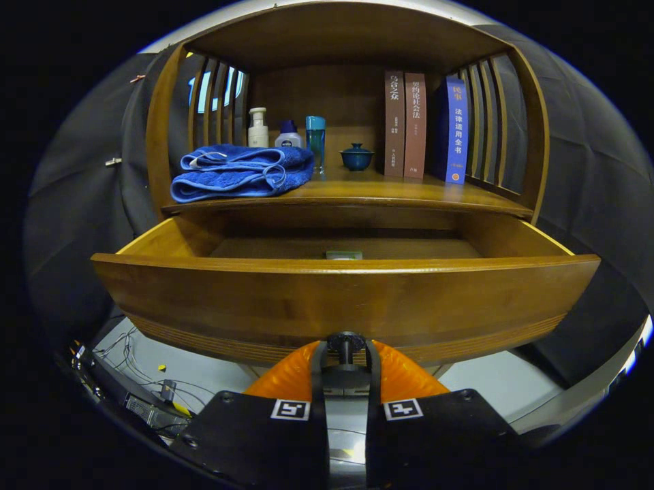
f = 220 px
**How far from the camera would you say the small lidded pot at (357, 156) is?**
42.2 cm.

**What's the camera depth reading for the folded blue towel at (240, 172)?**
24.9 cm.

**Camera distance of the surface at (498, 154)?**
27.2 cm.

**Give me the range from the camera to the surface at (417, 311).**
12.2 cm.

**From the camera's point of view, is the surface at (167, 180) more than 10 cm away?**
Yes.

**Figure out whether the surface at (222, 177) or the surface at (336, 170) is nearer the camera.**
The surface at (222, 177).

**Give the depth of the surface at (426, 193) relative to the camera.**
26.1 cm.

